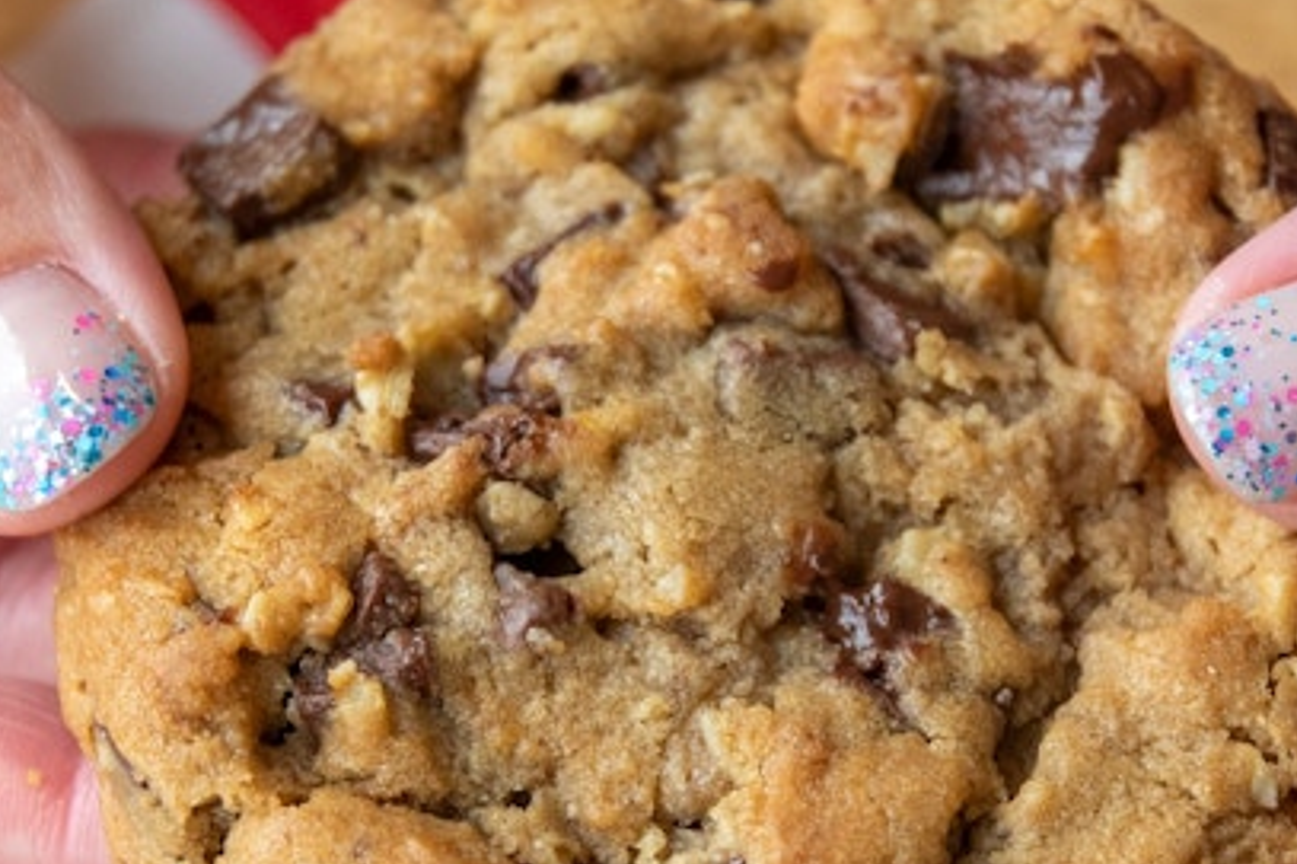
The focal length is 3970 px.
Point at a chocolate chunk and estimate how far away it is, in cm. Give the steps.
Location: (1037, 125)
Edge pixels: (909, 180), (1161, 87)
Apparent size = sqrt((1161 - 909)^2 + (180 - 87)^2) = 269 px
True size ≈ 1.8 cm
Depth = focal length * true size / apparent size = 3970 * 1.8 / 269 = 26.6 cm
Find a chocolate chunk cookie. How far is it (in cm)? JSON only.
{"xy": [721, 511], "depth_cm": 24.6}
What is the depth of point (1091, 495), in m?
0.25
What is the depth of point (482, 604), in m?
0.24
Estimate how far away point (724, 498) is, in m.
0.25
